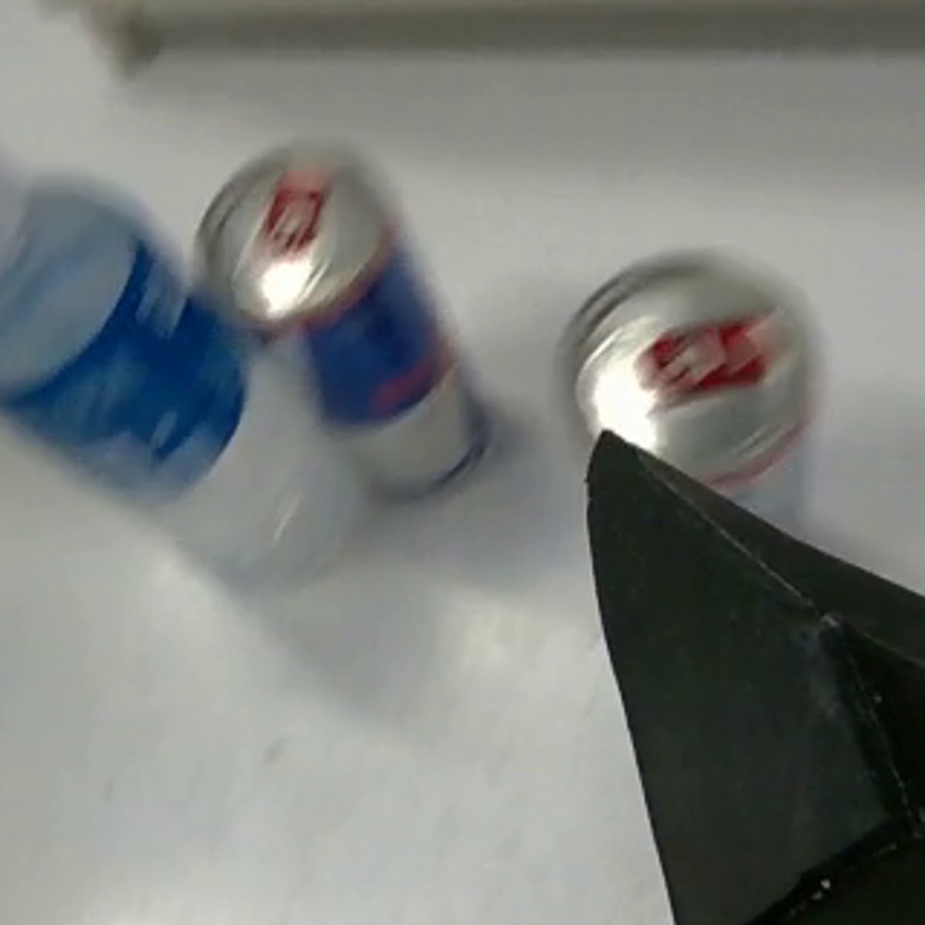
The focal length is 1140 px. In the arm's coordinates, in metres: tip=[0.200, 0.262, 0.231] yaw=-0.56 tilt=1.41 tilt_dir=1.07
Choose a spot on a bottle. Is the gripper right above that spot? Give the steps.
Bottle: at (65, 325)
Spot straight below the gripper: (560, 749)
Error right in the image ≈ -0.077 m
Error up in the image ≈ 0.072 m
Image right, in the arm's axes = (cos(yaw), sin(yaw)) = (cos(-0.56), sin(-0.56)) = (0.847, -0.531)
Image up, in the arm's axes = (-sin(yaw), cos(yaw)) = (0.531, 0.847)
Move = error right × image right + error up × image up = -0.077 × (0.847, -0.531) + 0.072 × (0.531, 0.847) = (-0.027, 0.102) m
Target = tip + move = (0.200, 0.262) + (-0.027, 0.102) = (0.173, 0.364) m
Length of the move = √((-0.027)² + 0.102²) = 0.106 m
Lined up (within 0.02 m)? 0.106 ≥ 0.02, so no
